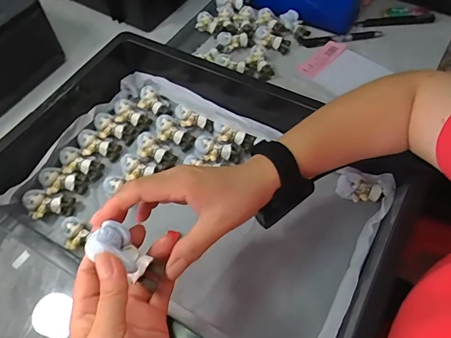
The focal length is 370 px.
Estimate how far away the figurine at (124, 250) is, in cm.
28.2
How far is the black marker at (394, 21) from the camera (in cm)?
58.1
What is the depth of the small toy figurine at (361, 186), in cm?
44.4
